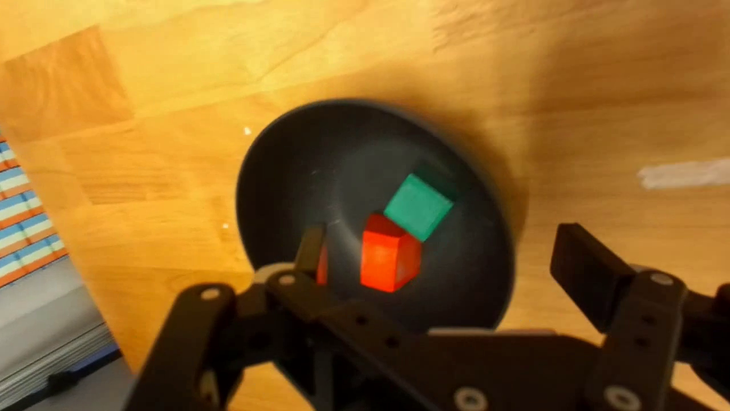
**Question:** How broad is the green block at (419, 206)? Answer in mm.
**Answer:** 33 mm

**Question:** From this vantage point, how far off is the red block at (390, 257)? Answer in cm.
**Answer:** 26.7 cm

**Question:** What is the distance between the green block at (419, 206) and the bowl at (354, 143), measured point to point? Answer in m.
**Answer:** 0.061 m

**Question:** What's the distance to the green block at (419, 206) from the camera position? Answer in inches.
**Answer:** 10.1 in

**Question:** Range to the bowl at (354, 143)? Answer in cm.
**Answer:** 27.4 cm

